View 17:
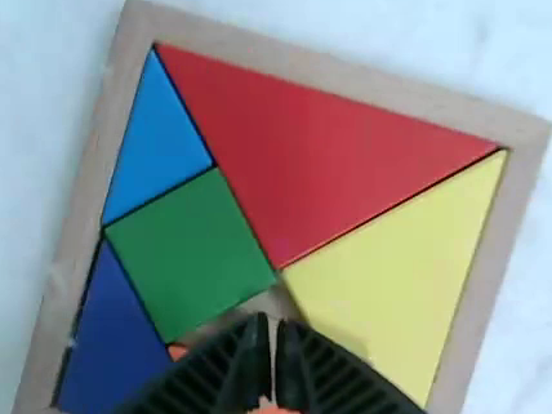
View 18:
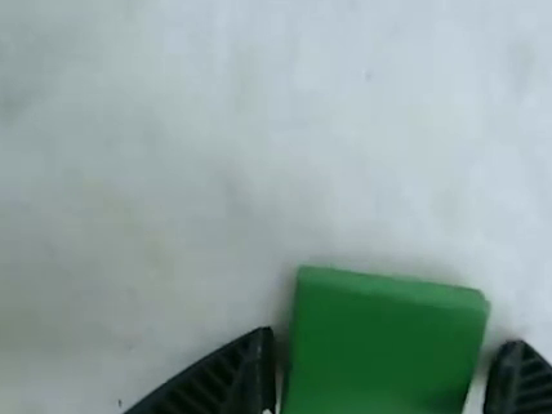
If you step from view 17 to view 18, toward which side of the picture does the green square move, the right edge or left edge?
right edge
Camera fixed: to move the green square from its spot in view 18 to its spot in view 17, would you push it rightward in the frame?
no
